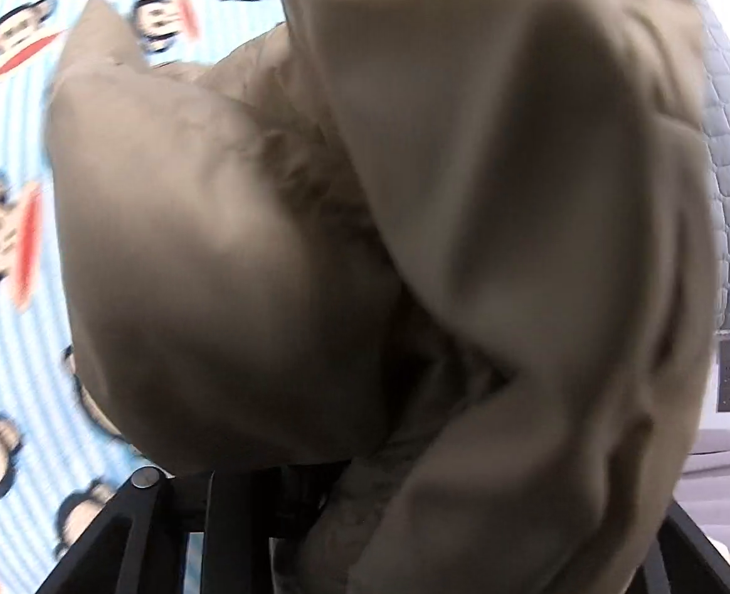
What depth would a depth sensor at the camera report for the point at (115, 473)? (in centimeters)
20.3 cm.
The point at (209, 24) vs the point at (71, 394): is the first one nearer the camera? True or false?
False.
Depth estimate for the point at (224, 39), please. (in centimeters)
28.7 cm.
